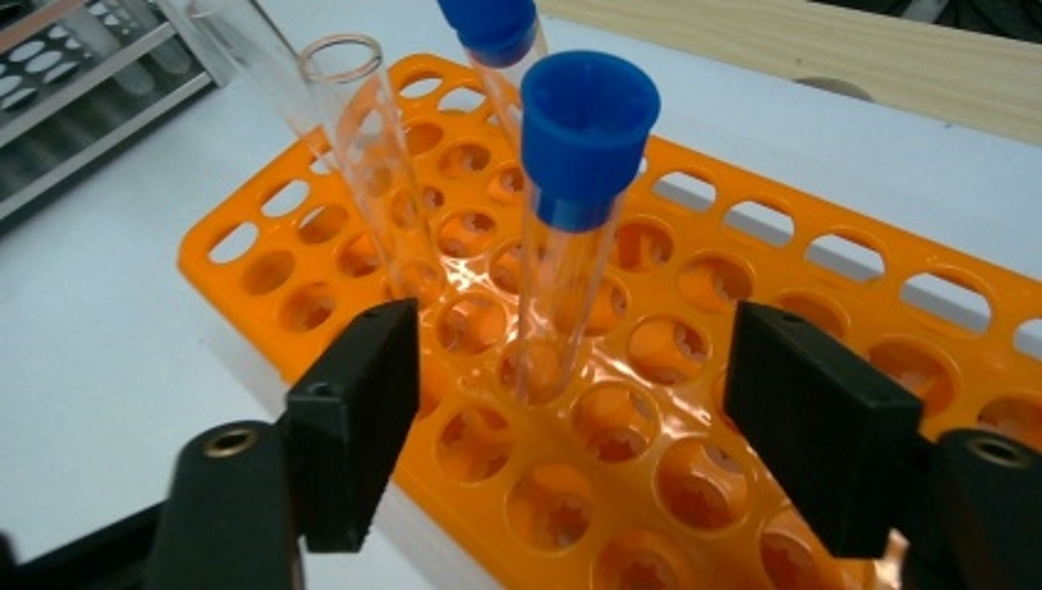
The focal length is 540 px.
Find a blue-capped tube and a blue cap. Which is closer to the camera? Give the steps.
Blue-capped tube: at (497, 25), depth ≈ 8.6 cm
Blue cap: at (588, 92), depth ≈ 5.6 cm
Comparison: 5.6 < 8.6
Closer to the camera: blue cap
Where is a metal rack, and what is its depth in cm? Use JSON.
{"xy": [106, 62], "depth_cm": 27.4}
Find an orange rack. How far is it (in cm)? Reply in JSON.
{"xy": [603, 487], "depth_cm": 11.2}
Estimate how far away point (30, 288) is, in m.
0.254
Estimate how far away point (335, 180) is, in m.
0.181
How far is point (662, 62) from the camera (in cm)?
25.9
